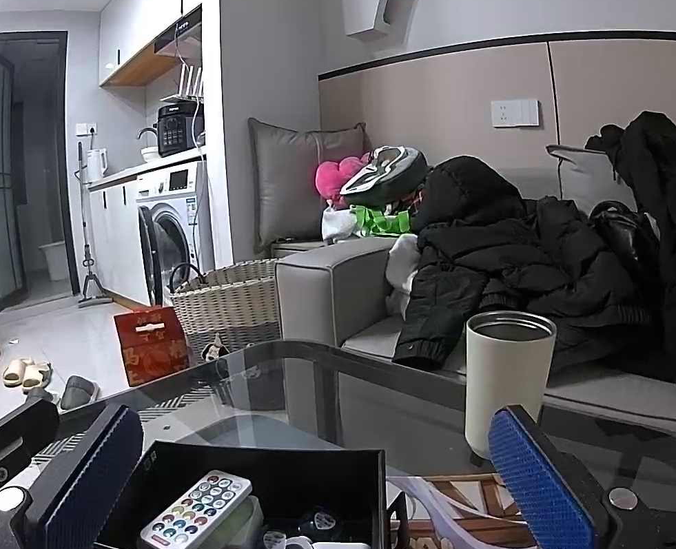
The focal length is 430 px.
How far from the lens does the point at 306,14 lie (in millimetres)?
1688

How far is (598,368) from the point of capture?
68.3 centimetres

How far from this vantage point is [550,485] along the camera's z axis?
0.251 feet

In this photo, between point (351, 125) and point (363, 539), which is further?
point (351, 125)

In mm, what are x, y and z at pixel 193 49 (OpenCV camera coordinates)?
(-783, -1260, 2016)

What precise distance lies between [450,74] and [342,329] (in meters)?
1.073

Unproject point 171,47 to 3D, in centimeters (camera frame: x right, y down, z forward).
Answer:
(-92.8, -131.8, 203.9)

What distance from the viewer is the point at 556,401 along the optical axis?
60.1 centimetres

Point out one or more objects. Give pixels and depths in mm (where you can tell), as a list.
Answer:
- cream tumbler (507, 383): 335 mm
- white remote (197, 510): 242 mm
- glass table (352, 379)
- pale green case (234, 525): 244 mm

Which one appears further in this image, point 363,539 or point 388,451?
point 388,451

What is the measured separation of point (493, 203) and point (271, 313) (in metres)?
0.712

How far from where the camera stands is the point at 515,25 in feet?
4.037

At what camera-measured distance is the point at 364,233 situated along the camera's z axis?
134.8 cm

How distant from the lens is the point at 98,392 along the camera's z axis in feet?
4.650

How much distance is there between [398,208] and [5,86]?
3226mm

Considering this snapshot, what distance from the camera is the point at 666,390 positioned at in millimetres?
567

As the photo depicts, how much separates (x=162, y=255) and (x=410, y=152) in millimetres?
1089

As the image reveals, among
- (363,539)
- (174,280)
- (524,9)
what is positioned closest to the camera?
(363,539)
